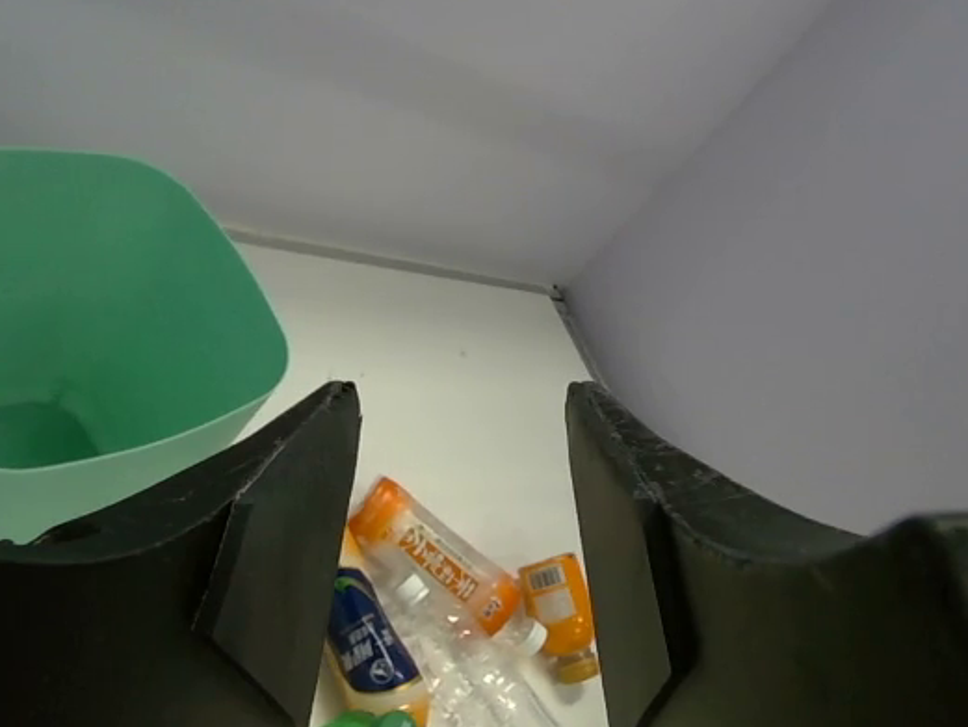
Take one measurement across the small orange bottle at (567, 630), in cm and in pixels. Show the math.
True span ≈ 11.7 cm
Edges: (544, 560), (584, 680)
Span in pixels = √((584 − 544)² + (680 − 560)²) = 126 px
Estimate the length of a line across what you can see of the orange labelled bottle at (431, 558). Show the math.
True span ≈ 21.6 cm
Edges: (363, 503), (541, 646)
Span in pixels = √((541 − 363)² + (646 − 503)²) = 228 px
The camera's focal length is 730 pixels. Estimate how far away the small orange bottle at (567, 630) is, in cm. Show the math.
Distance = focal length × true span / span in pixels = 730 × 11.7 / 126 = 67.8 cm
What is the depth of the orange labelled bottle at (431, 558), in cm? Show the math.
Distance = focal length × true span / span in pixels = 730 × 21.6 / 228 = 69.2 cm
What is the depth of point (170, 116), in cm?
74.5
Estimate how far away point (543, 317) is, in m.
1.13
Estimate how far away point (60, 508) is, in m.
0.34
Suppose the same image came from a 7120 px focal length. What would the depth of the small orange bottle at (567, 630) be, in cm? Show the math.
Distance = focal length × true span / span in pixels = 7120 × 11.7 / 126 = 661.1 cm
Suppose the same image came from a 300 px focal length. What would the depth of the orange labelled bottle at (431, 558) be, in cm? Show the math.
Distance = focal length × true span / span in pixels = 300 × 21.6 / 228 = 28.4 cm
